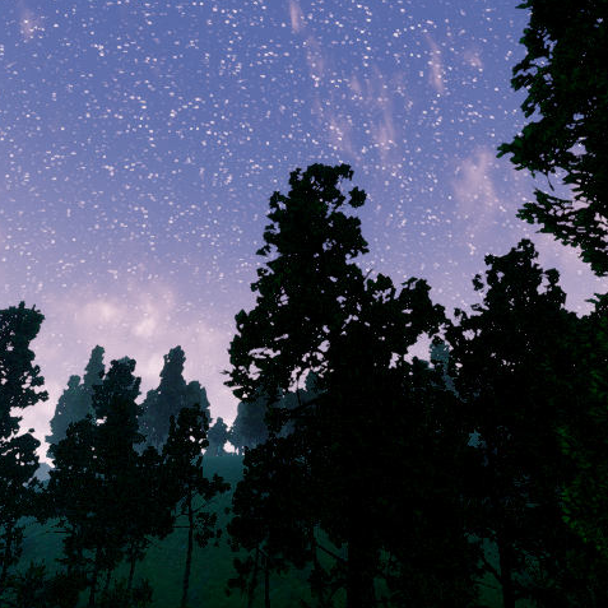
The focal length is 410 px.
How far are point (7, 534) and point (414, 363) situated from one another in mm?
67216

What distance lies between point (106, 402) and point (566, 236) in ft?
269

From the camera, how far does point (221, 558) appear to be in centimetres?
7796

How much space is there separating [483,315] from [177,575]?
76991 millimetres

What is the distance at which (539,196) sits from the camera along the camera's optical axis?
40.6ft

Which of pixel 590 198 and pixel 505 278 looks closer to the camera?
pixel 590 198

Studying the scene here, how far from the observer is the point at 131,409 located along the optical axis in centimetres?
7676

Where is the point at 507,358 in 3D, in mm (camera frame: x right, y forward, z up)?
(13306, 27692, -3621)

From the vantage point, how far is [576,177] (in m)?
10.5

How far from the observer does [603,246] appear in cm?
1158

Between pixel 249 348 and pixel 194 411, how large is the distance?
36899mm

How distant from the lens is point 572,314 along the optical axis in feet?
135

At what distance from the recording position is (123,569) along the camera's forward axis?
7699cm

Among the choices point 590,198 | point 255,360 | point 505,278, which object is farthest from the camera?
point 505,278

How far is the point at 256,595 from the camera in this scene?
65.0 m

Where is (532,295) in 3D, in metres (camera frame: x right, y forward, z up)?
(23.49, 43.82, 0.90)

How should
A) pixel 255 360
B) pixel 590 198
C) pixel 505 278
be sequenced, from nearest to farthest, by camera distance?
pixel 590 198 → pixel 255 360 → pixel 505 278

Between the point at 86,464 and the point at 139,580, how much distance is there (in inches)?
1079

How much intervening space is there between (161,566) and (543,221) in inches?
3594

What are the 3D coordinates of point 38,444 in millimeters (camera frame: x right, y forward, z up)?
(-46531, 68696, -24579)

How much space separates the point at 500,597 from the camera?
221 ft

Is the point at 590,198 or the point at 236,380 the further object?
the point at 236,380
